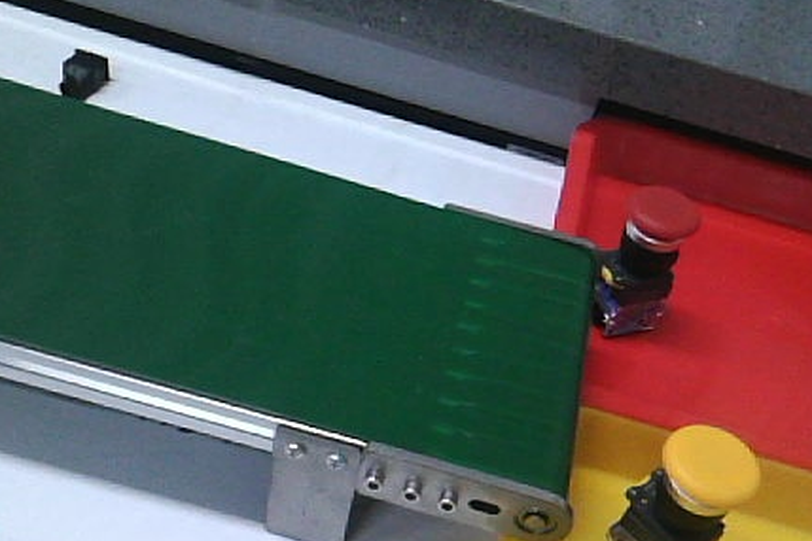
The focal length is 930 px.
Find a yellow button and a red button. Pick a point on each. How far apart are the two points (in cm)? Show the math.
Yellow button: pixel (712, 468), depth ≈ 35.3 cm
Red button: pixel (661, 212), depth ≈ 46.1 cm
Offset across the image ≈ 11.7 cm
Depth offset = 46.1 - 35.3 = 10.8 cm
Distance = √(offset across the image² + depth offset²) = √(11.7² + 10.8²) = 15.9 cm
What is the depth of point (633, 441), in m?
0.43
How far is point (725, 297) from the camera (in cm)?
54.5
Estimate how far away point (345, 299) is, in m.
0.39
